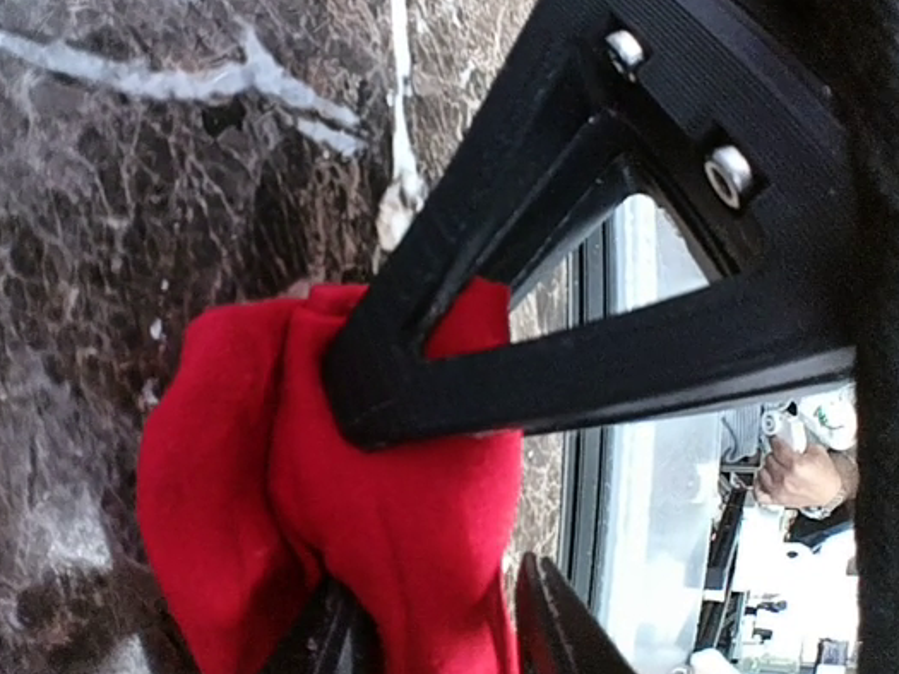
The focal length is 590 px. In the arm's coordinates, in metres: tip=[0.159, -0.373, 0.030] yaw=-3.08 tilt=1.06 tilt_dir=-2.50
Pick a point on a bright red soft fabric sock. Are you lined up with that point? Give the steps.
Bright red soft fabric sock: pixel (257, 498)
Spot straight below the gripper: (354, 556)
Offset right in the image ≈ -0.026 m
Offset up in the image ≈ 0.019 m
Image right, in the arm's axes = (cos(yaw), sin(yaw)) = (cos(-3.08), sin(-3.08)) = (-0.998, -0.062)
Image up, in the arm's axes = (-sin(yaw), cos(yaw)) = (0.062, -0.998)
Move = offset right * image right + offset up * image up = -0.026 * (-0.998, -0.062) + 0.019 * (0.062, -0.998) = (0.027, -0.017) m
Target = tip + move = (0.159, -0.373) + (0.027, -0.017) = (0.186, -0.390) m
Length of the move = sqrt(0.027^2 + (-0.017)^2) = 0.032 m
Lined up (within 0.02 m)? 0.032 >= 0.02, so no
